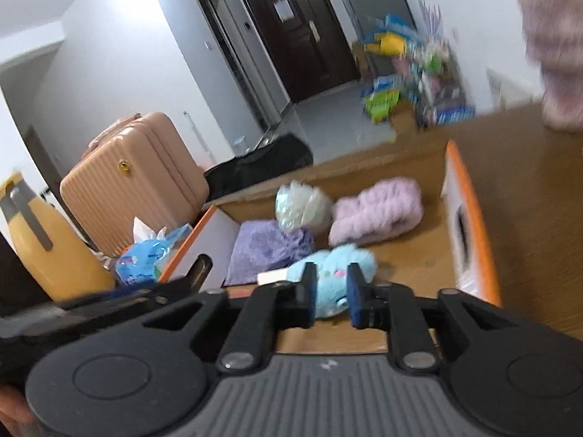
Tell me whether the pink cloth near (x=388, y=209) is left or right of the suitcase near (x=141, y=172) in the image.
right
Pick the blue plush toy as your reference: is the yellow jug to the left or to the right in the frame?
left
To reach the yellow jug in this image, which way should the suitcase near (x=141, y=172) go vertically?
down
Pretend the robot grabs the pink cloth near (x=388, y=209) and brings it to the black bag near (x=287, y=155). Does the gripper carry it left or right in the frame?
left
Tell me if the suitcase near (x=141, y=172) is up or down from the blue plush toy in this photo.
up
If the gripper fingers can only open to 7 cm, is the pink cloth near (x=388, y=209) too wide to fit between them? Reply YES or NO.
NO
